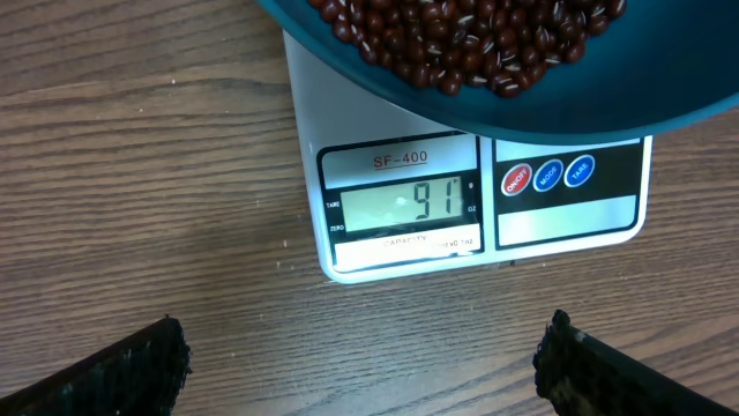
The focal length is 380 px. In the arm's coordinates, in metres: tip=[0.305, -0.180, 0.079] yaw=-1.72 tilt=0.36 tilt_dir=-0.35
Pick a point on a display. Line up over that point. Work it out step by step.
Display: pixel (419, 201)
Spot straight below the gripper: (355, 268)
Gap right in the picture ≈ 0.028 m
Gap up in the picture ≈ 0.030 m
Picture right, in the arm's axes = (cos(yaw), sin(yaw)) = (cos(-1.72), sin(-1.72)) = (-0.149, -0.989)
Picture up, in the arm's axes = (-sin(yaw), cos(yaw)) = (0.989, -0.149)
Move = gap right × picture right + gap up × picture up = 0.028 × (-0.149, -0.989) + 0.030 × (0.989, -0.149) = (0.025, -0.032) m
Goal = tip + move = (0.305, -0.180) + (0.025, -0.032) = (0.330, -0.212) m
Distance to move = √(0.025² + (-0.032)²) = 0.041 m
Lined up to begin with (within 0.02 m)? 0.041 ≥ 0.02, so no
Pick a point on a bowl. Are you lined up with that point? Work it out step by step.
Bowl: pixel (652, 81)
Spot straight below the gripper: (355, 268)
Gap right in the picture ≈ 0.079 m
Gap up in the picture ≈ 0.068 m
Picture right, in the arm's axes = (cos(yaw), sin(yaw)) = (cos(-1.72), sin(-1.72)) = (-0.149, -0.989)
Picture up, in the arm's axes = (-sin(yaw), cos(yaw)) = (0.989, -0.149)
Move = gap right × picture right + gap up × picture up = 0.079 × (-0.149, -0.989) + 0.068 × (0.989, -0.149) = (0.055, -0.088) m
Goal = tip + move = (0.305, -0.180) + (0.055, -0.088) = (0.360, -0.268) m
Distance to move = √(0.055² + (-0.088)²) = 0.104 m
Lined up (within 0.02 m)? 0.104 ≥ 0.02, so no
